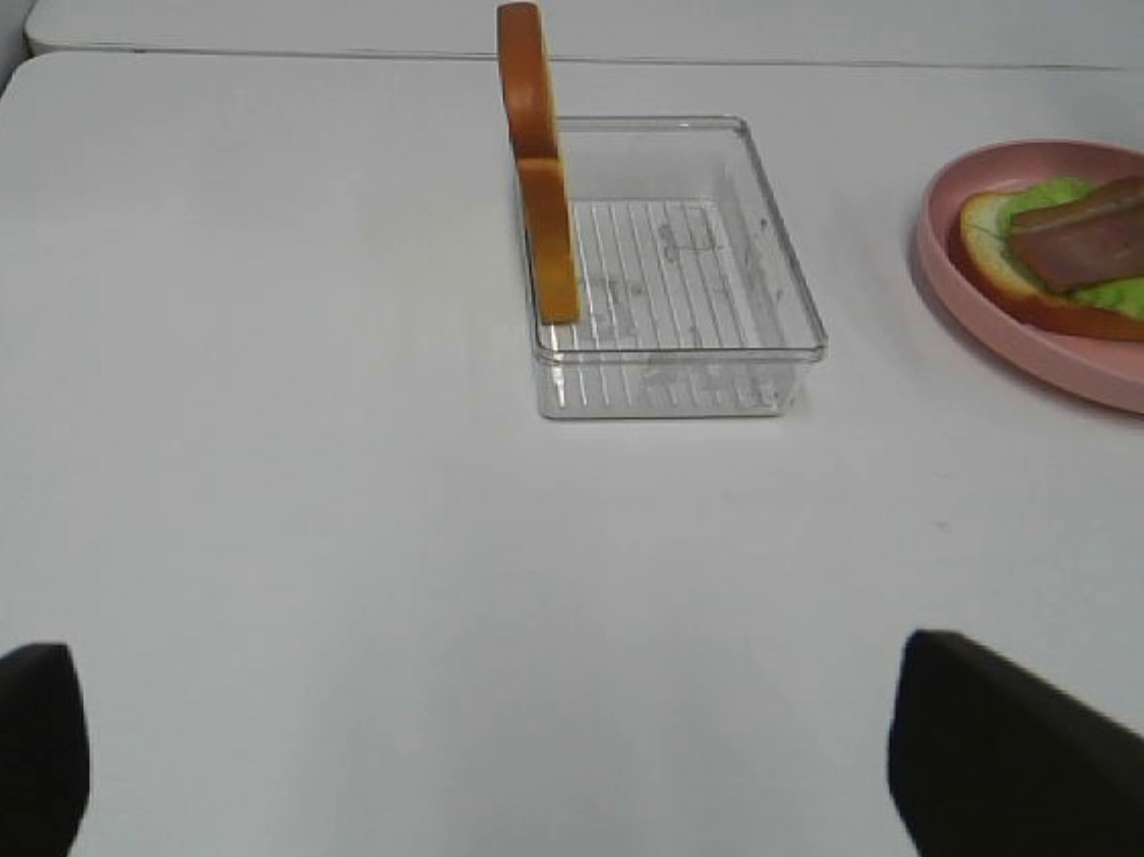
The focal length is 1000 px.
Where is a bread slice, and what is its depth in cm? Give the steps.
Position in the image: (1002, 279)
Edges: (961, 210), (1094, 336)
Span in pixels = sqrt((1094 - 961)^2 + (336 - 210)^2) = 183 px
True span: about 9.8 cm
Depth = focal length * true span / span in pixels = 1000 * 9.8 / 183 = 53.6 cm
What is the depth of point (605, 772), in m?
0.369
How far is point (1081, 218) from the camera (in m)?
0.512
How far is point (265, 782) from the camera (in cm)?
36.3
